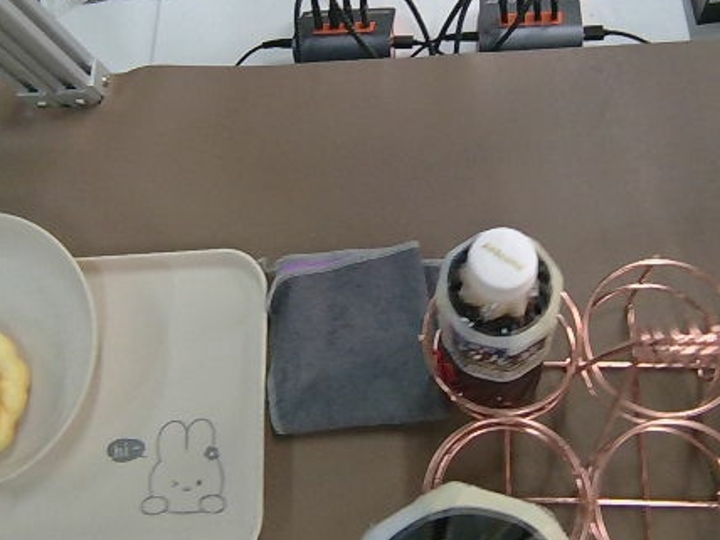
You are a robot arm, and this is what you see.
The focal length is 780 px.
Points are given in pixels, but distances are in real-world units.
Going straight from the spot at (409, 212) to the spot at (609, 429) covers 0.21m.
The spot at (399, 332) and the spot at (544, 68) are 0.23m apart.
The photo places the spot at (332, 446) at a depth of 0.55m.
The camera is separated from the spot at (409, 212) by 0.58m.
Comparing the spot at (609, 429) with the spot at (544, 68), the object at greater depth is the spot at (544, 68).
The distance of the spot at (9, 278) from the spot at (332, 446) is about 0.28m.
